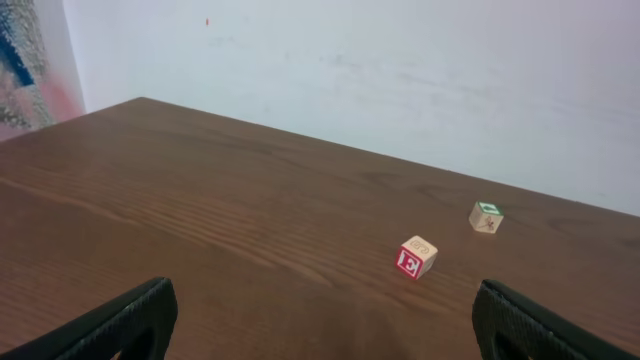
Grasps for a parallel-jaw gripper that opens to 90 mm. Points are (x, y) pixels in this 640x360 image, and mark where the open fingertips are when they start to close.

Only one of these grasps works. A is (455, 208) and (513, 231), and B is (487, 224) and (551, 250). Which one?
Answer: A

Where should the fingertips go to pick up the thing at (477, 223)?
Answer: [[465, 220], [501, 225]]

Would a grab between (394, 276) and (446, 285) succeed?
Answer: No

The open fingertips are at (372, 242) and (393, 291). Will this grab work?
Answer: No

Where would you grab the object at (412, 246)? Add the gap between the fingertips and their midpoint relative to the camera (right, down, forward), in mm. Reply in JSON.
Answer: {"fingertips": [[390, 260], [437, 265]], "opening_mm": 55, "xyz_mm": [102, 92, 360]}

